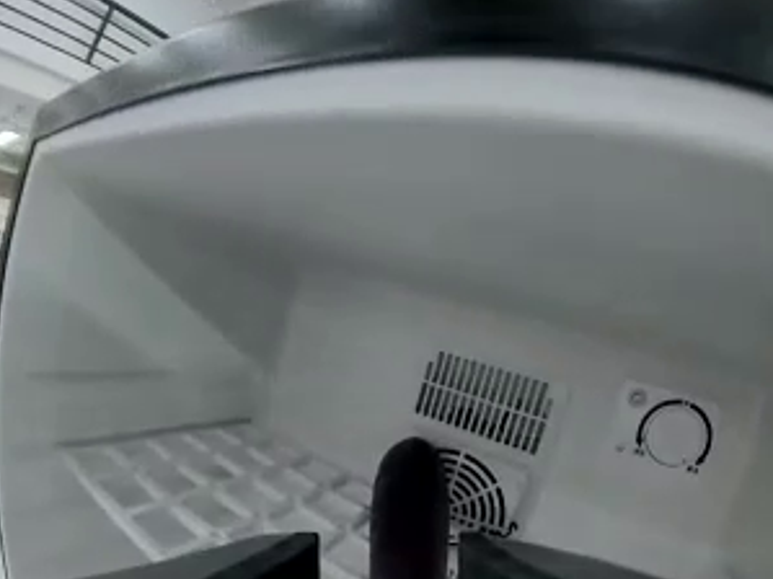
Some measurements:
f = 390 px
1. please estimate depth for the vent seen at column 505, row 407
It's roughly 9.6 in from the lens.
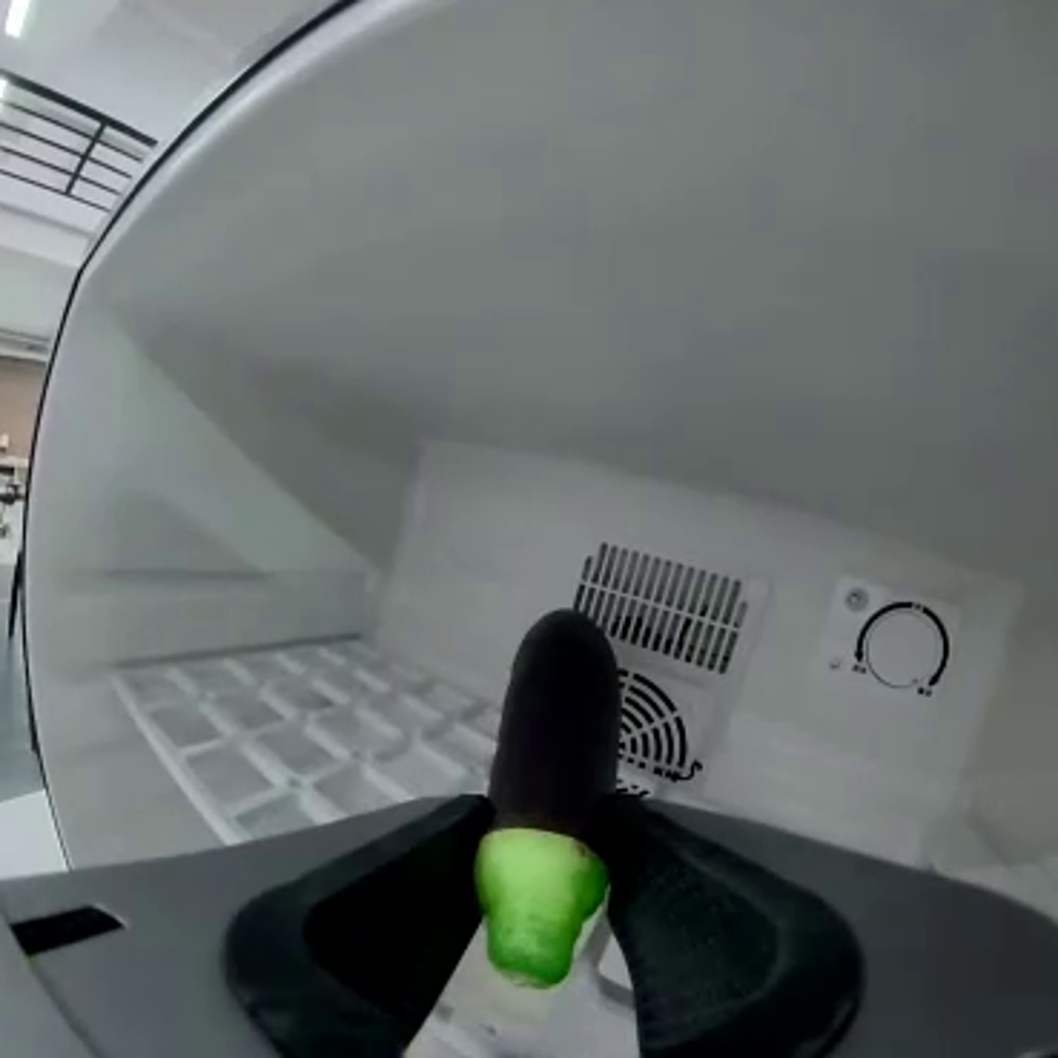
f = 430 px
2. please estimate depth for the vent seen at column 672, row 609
It's roughly 8.3 in from the lens.
